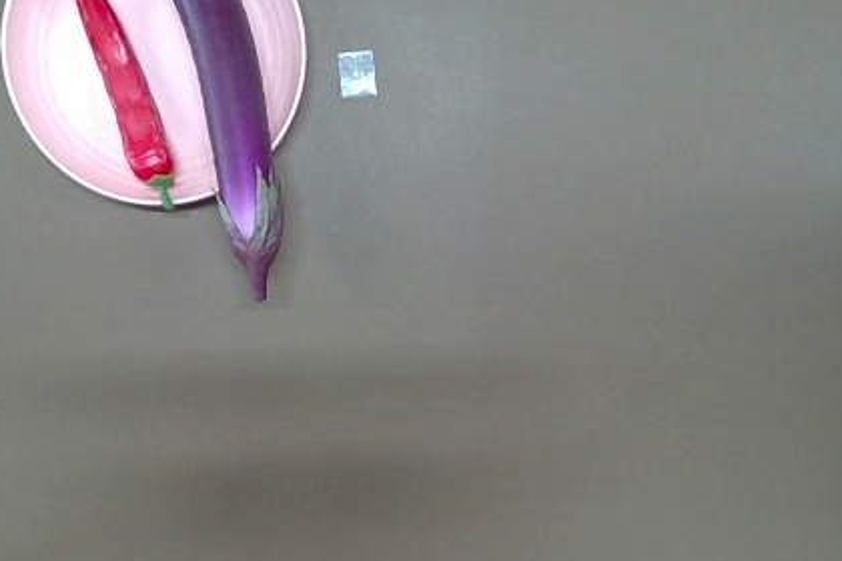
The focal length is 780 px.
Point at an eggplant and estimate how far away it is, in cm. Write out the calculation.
Position in the image: (217, 47)
Endpoints: (205, 111), (263, 96)
Apparent span = √((263 - 205)² + (111 - 96)²) = 60 px
Physical span ≈ 3.7 cm
Distance = focal length · physical span / apparent span = 780 · 3.7 / 60 = 48.1 cm
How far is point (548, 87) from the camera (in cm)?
53.4
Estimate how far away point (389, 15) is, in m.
0.526
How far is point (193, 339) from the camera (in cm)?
55.7
